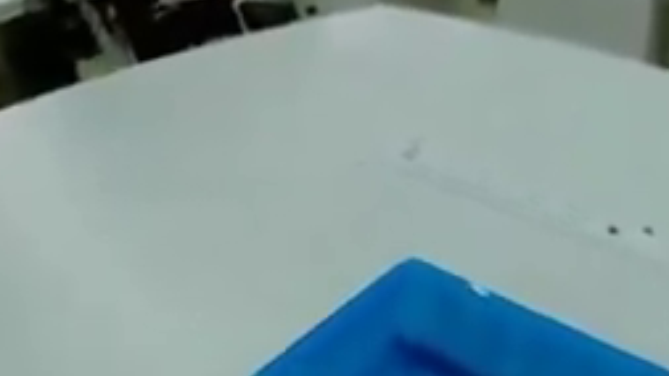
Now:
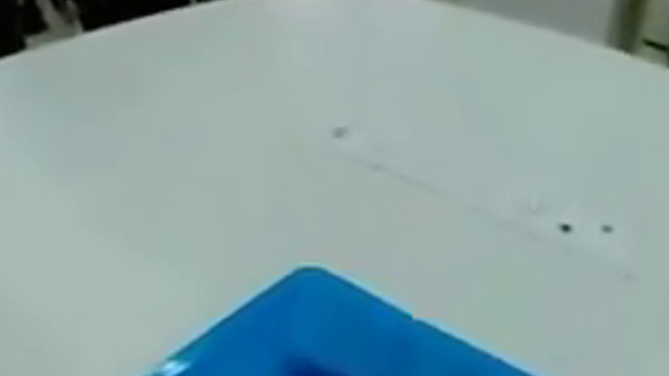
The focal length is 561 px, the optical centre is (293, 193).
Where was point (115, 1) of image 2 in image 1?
[163, 24]
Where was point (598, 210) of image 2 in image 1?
[640, 213]
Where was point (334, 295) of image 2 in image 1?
[435, 282]
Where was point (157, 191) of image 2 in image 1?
[255, 204]
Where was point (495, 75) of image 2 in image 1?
[544, 94]
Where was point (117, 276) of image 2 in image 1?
[231, 276]
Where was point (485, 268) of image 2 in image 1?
[546, 264]
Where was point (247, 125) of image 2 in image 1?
[327, 145]
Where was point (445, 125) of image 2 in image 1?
[503, 142]
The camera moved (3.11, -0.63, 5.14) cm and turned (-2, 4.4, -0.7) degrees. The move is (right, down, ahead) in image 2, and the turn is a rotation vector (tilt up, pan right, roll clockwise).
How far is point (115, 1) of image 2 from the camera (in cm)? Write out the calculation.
Same point in image 1: (163, 24)
Lens distortion: too large to triangulate
Estimated depth ≈ 213.3 cm
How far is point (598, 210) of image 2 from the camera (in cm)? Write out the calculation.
Same point in image 1: (640, 213)
Lens distortion: too large to triangulate
Estimated depth ≈ 36.8 cm
